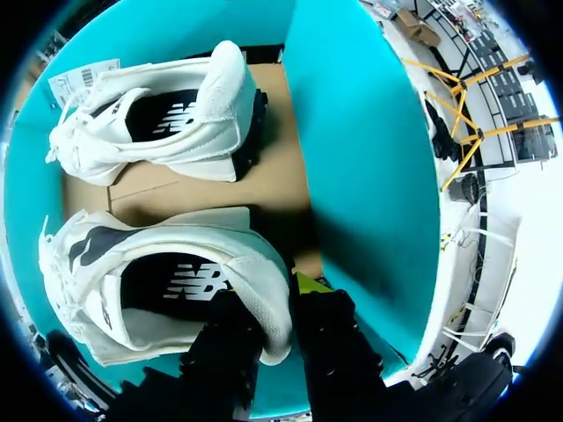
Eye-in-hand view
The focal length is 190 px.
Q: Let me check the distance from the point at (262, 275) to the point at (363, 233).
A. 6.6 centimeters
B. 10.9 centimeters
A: A. 6.6 centimeters
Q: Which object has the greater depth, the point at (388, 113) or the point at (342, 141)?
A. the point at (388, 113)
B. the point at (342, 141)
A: B. the point at (342, 141)
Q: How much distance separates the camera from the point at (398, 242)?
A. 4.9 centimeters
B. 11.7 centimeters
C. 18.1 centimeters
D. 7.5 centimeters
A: D. 7.5 centimeters
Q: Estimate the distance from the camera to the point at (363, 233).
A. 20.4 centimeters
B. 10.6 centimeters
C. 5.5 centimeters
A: B. 10.6 centimeters
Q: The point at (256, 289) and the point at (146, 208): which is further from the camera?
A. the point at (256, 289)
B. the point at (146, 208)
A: B. the point at (146, 208)
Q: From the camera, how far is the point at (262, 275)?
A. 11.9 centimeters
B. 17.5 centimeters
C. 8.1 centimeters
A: C. 8.1 centimeters
